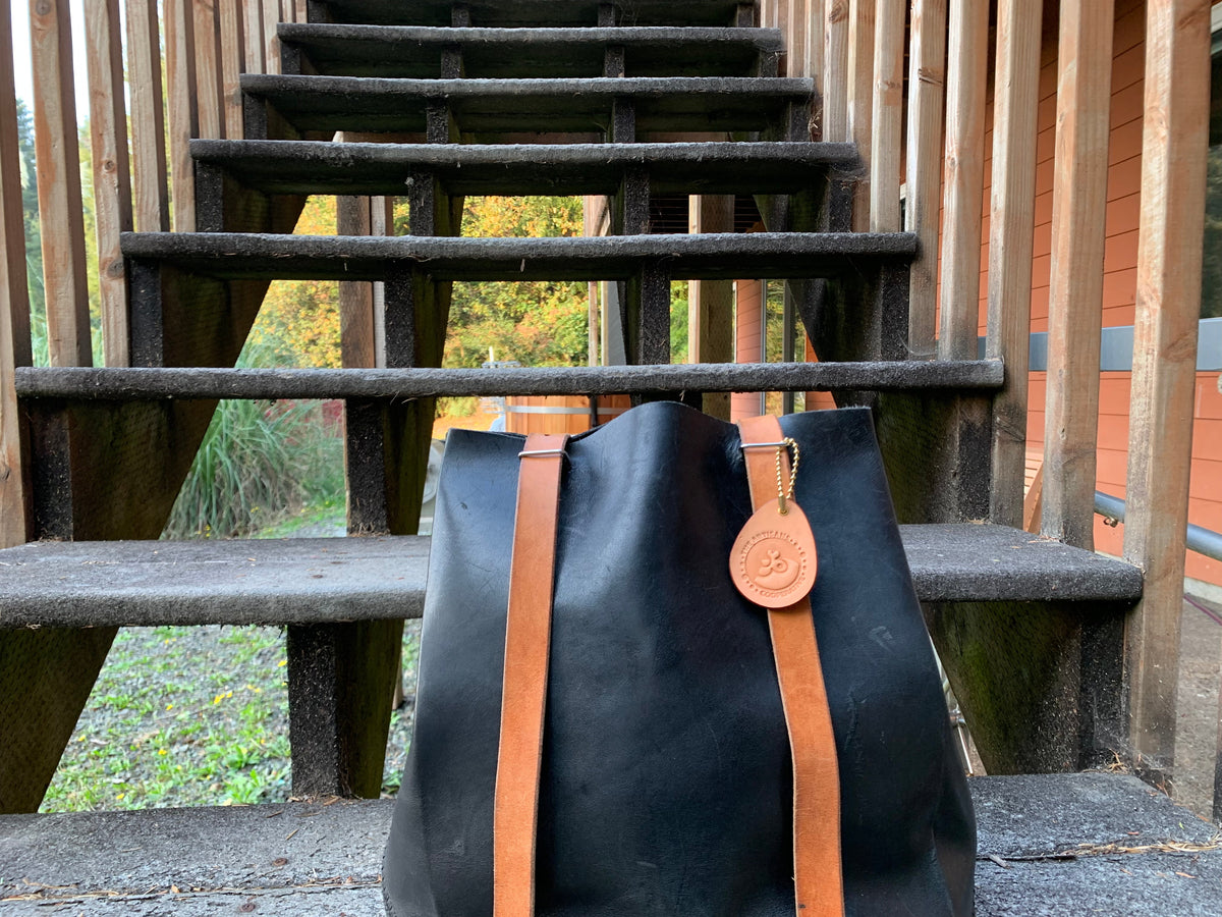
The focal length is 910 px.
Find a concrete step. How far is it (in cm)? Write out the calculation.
Position in the image: (524, 257)
Opposite edges: (127, 257), (915, 251)
Size in the image = sqrt((915 - 127)**2 + (257 - 251)**2) = 788 px
Real size ~ 101.9 cm
Distance = focal length * real size / size in the image = 910 * 101.9 / 788 = 117.7 cm
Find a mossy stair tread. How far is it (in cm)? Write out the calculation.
Position in the image: (523, 165)
Opposite edges: (196, 160), (855, 165)
Size in the image = sqrt((855 - 196)**2 + (165 - 160)**2) = 659 px
Real size ~ 97.1 cm
Distance = focal length * real size / size in the image = 910 * 97.1 / 659 = 134.1 cm
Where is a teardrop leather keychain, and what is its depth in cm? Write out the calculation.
Position in the image: (776, 542)
Opposite edges: (771, 606), (786, 438)
Size in the image = sqrt((786 - 771)**2 + (606 - 438)**2) = 169 px
Real size ~ 12.2 cm
Distance = focal length * real size / size in the image = 910 * 12.2 / 169 = 65.7 cm
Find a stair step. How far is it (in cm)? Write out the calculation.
Position in the image: (507, 381)
Opposite edges: (16, 381), (998, 374)
Size in the image = sqrt((998 - 16)**2 + (381 - 374)**2) = 982 px
Real size ~ 110.2 cm
Distance = focal length * real size / size in the image = 910 * 110.2 / 982 = 102.1 cm
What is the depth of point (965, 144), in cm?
110.6
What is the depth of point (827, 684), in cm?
64.0
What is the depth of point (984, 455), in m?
1.038
